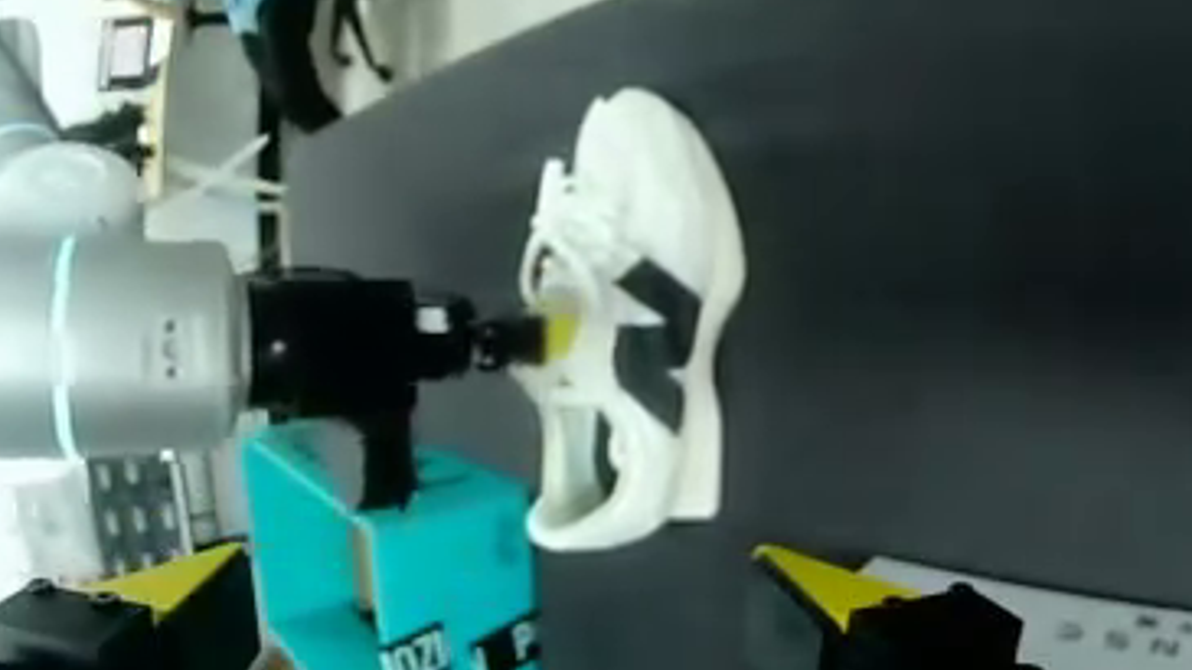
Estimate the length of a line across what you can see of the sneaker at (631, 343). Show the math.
True size ~ 28.2 cm
Opposite edges: (631, 89), (631, 540)
Apparent size = 540 - 89 = 451 px
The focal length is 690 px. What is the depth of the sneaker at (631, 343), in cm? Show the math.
Depth = focal length * true size / apparent size = 690 * 28.2 / 451 = 43.1 cm
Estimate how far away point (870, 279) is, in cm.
34.1
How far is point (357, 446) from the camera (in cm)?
30.9
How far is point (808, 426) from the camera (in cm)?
37.7
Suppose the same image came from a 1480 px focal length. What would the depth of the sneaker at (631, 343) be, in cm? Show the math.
Depth = focal length * true size / apparent size = 1480 * 28.2 / 451 = 92.5 cm
